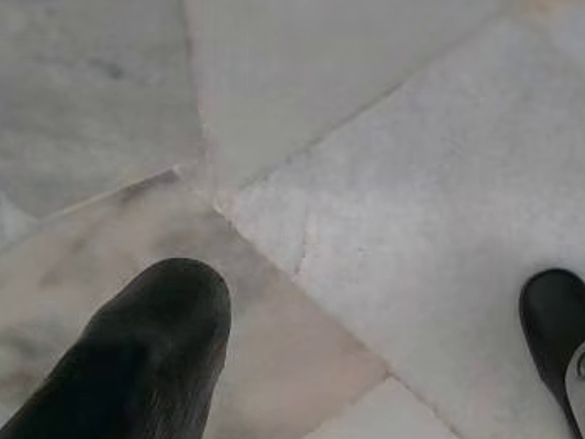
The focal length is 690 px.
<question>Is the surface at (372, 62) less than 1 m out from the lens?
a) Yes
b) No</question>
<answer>a</answer>
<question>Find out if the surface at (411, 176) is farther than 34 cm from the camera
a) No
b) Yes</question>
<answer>b</answer>
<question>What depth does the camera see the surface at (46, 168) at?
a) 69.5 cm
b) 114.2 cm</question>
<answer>a</answer>
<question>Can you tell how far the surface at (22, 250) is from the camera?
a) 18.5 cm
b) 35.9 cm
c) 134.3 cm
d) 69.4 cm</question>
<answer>d</answer>
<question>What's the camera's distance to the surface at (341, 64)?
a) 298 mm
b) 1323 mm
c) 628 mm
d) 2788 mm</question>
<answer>c</answer>
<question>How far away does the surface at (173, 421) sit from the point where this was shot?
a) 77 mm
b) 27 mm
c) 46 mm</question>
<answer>a</answer>
